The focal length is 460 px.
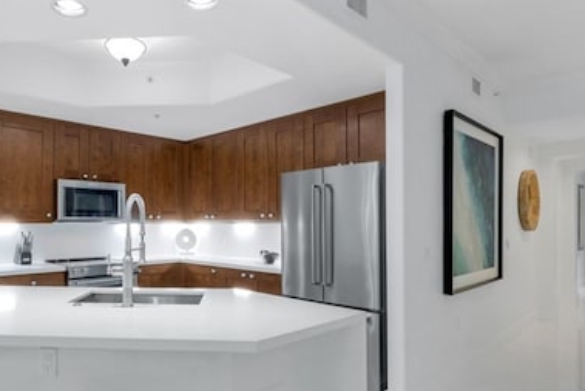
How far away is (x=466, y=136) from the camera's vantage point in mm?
4065

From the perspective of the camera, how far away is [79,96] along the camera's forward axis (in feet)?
12.9

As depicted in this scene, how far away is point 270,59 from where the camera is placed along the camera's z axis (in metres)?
2.99

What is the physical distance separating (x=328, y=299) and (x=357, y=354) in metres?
1.51

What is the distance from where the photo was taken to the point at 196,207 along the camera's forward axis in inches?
213

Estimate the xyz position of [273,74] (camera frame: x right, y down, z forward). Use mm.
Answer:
(-172, -928, 3655)

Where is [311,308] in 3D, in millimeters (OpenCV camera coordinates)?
(73, 520, 2100)

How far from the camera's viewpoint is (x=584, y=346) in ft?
16.8

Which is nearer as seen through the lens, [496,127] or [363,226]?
[363,226]

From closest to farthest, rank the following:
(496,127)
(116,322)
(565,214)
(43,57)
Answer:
1. (116,322)
2. (43,57)
3. (496,127)
4. (565,214)

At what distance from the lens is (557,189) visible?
676 centimetres

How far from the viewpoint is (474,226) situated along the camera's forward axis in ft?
13.7

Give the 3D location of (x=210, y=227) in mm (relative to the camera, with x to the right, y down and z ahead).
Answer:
(-1077, 424, 5772)

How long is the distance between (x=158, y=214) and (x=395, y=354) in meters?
3.19

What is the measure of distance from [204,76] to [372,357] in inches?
107

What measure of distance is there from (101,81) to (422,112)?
8.97ft

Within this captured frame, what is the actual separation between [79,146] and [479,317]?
4.16 meters

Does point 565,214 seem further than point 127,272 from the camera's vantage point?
Yes

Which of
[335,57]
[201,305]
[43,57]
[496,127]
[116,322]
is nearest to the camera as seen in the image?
[116,322]

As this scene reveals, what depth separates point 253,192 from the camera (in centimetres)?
486

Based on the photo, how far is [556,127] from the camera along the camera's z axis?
5330 millimetres

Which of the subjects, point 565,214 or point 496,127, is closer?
point 496,127

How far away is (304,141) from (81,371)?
311 cm
